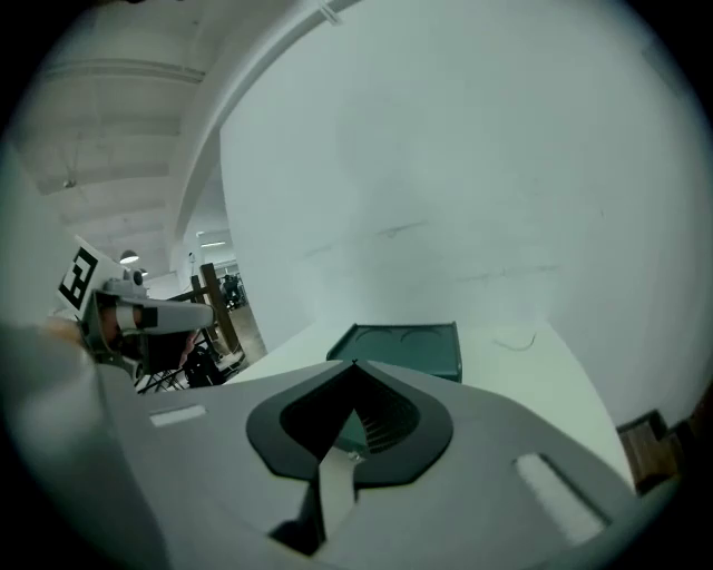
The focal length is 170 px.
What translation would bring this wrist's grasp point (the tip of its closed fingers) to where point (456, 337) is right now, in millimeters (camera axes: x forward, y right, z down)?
(167, 186, 50)

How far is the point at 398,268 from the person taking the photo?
457 mm

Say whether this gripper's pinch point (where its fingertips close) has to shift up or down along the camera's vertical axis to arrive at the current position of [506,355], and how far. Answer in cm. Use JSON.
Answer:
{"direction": "down", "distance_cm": 10.0}

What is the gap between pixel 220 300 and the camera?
1.711 m

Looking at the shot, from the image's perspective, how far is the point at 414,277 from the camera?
0.440 m

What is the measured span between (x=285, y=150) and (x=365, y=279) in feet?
1.911

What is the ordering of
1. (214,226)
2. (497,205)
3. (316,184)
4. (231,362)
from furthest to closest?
1. (214,226)
2. (231,362)
3. (316,184)
4. (497,205)

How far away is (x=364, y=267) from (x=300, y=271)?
0.286 metres

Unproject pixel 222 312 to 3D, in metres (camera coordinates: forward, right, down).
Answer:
(1.706, -1.651, 0.376)

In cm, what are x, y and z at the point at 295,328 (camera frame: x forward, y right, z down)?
(76.9, -30.0, 23.0)

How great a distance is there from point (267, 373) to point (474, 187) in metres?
0.703

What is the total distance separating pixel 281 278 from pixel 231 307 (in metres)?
6.047

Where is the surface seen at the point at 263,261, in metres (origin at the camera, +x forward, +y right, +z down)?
(0.761, -0.465, -0.100)

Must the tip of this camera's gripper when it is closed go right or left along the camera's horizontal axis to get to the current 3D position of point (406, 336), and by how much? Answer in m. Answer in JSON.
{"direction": "right", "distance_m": 0.107}

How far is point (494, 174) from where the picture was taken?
27.7 cm

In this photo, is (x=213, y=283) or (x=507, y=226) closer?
(x=507, y=226)

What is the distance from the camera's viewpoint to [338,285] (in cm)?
57.3

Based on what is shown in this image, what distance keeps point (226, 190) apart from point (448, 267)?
4.056 feet

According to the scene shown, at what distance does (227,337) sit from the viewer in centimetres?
169.4

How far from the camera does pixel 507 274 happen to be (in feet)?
1.057

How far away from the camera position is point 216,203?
3.894 m

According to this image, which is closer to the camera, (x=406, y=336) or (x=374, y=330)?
(x=406, y=336)

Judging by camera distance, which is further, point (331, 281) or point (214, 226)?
point (214, 226)

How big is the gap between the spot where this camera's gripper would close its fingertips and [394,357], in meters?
0.210

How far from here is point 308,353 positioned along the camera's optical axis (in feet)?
1.546

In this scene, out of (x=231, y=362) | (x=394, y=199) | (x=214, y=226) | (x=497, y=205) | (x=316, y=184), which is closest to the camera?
(x=497, y=205)

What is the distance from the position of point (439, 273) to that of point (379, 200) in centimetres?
24.9
